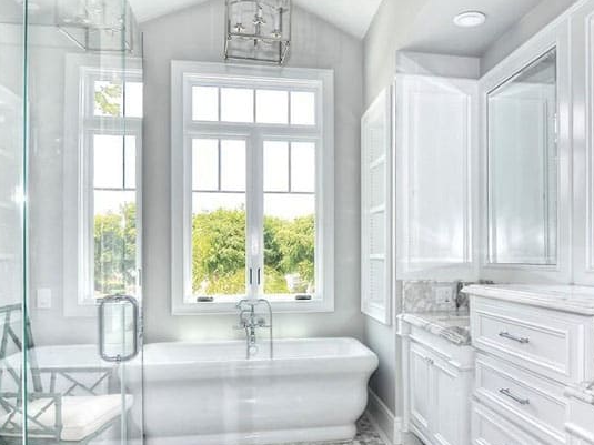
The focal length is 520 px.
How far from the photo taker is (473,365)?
2.11m

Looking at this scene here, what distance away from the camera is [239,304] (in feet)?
12.8

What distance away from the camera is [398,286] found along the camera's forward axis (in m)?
3.08

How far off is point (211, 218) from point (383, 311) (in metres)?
1.53

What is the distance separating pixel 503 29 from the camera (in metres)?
2.77

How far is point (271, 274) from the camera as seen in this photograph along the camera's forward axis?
13.3 feet

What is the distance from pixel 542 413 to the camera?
5.15 ft

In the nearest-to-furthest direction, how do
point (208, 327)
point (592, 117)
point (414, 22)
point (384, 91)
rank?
point (592, 117), point (414, 22), point (384, 91), point (208, 327)

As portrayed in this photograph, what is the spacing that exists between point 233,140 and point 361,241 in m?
1.26

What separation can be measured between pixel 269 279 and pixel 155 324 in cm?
89

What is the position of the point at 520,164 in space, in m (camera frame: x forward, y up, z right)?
(2.66, 0.31, 1.19)

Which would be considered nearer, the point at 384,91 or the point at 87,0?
the point at 87,0

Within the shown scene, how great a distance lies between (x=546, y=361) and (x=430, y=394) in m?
1.15

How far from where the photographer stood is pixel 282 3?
9.97 ft

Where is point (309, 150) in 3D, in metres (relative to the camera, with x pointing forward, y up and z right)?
(4.14, 0.57, 0.11)

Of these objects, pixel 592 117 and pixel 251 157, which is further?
pixel 251 157

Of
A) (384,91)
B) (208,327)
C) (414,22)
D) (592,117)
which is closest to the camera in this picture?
(592,117)

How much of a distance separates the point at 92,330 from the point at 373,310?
79.6 inches

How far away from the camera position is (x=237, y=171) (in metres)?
4.09

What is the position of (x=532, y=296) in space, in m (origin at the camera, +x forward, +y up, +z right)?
(1.64, -0.25, 0.79)

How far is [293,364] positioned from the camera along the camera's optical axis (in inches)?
122

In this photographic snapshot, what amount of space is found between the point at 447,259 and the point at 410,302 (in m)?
0.35

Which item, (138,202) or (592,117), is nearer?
(592,117)
